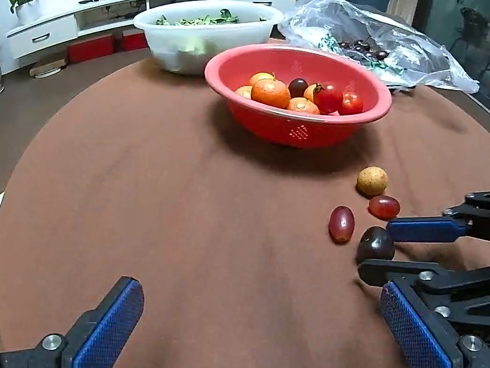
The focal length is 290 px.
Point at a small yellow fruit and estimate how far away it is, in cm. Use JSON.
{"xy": [373, 179], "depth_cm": 23.8}
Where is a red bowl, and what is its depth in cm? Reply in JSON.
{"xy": [229, 71], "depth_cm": 31.0}
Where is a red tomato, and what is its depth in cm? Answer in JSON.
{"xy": [352, 105], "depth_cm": 29.4}
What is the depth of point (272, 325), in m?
0.165
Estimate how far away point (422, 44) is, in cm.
38.0
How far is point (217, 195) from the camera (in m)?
0.234
